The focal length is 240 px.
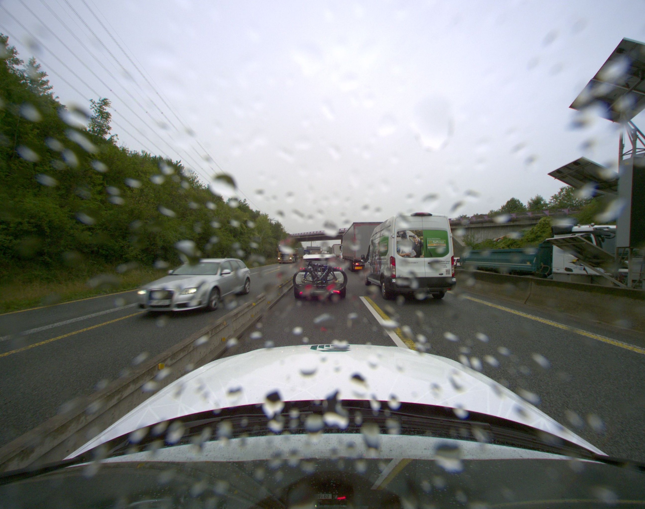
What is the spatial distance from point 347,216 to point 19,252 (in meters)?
17.4

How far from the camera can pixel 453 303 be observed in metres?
7.22

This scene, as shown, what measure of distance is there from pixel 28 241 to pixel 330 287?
44.8ft

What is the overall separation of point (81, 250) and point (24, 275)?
381 cm

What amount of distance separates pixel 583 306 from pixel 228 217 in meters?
40.3

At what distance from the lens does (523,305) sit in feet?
23.0

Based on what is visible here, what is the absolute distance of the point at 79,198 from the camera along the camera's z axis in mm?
15378

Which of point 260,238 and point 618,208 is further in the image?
point 260,238

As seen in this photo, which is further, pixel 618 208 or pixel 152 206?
pixel 152 206

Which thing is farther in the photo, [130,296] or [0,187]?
[0,187]

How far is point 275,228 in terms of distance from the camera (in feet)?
224

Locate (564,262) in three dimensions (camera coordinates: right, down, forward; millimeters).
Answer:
(9500, 359, 9678)

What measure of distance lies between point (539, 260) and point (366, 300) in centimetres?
873

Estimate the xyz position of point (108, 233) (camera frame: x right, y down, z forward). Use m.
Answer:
(-13.32, -1.16, 14.72)

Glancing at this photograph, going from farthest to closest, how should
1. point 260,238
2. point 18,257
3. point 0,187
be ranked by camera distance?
point 260,238 → point 0,187 → point 18,257

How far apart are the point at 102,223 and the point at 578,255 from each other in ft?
74.0

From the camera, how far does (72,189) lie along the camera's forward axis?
598 inches

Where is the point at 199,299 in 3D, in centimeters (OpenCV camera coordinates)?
(-387, 139, 733)

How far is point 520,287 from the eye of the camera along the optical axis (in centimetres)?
758

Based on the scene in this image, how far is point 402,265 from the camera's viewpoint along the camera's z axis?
7140mm

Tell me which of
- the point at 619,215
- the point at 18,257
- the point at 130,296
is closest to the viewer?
the point at 619,215

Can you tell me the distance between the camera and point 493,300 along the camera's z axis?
758 cm

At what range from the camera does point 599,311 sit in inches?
210
